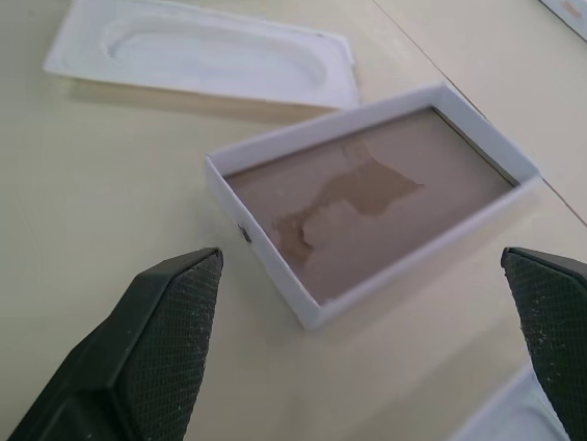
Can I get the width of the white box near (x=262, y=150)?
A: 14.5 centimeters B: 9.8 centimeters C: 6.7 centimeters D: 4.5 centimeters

B

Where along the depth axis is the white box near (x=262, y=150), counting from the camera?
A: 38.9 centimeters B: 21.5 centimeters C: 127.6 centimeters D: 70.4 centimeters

B

